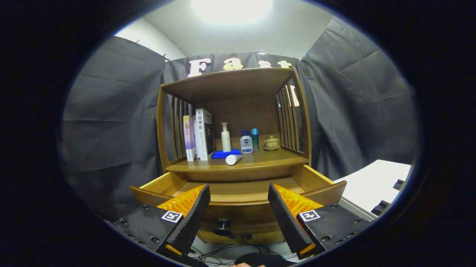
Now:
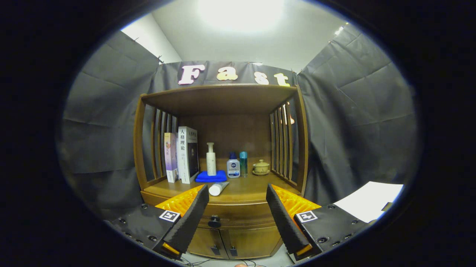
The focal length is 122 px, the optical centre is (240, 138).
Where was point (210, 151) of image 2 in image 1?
[224, 130]
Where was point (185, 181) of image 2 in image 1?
[203, 158]
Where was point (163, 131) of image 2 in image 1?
[182, 116]
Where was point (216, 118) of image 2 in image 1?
[227, 103]
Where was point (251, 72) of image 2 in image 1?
[256, 61]
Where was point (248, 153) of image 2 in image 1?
[259, 130]
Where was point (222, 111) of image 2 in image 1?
[232, 95]
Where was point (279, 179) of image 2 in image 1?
[289, 152]
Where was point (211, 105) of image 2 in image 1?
[222, 90]
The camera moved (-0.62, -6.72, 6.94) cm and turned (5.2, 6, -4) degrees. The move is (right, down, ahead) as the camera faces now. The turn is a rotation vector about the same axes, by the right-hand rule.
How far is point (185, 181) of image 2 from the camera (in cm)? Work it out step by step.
In image 1: (203, 158)
Lens distortion: too large to triangulate
Depth ≈ 42.7 cm
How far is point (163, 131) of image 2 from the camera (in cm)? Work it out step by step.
In image 1: (182, 116)
Lens distortion: too large to triangulate
Depth ≈ 46.9 cm
